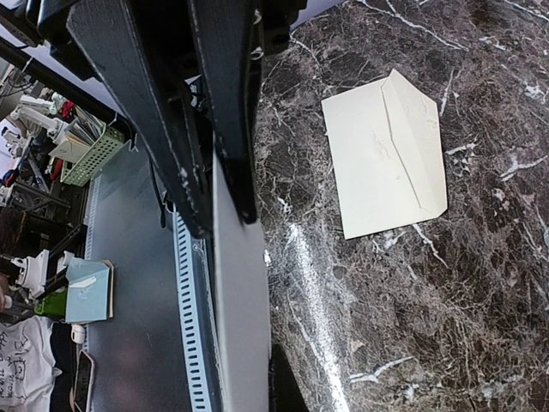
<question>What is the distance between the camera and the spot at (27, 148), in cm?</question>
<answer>244.2</answer>
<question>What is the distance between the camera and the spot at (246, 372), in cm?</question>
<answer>6.7</answer>
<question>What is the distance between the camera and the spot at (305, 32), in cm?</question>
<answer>51.4</answer>
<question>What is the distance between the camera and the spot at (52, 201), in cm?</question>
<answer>277.7</answer>
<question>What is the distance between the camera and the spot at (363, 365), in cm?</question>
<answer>26.4</answer>
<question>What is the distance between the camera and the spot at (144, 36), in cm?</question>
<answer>7.0</answer>
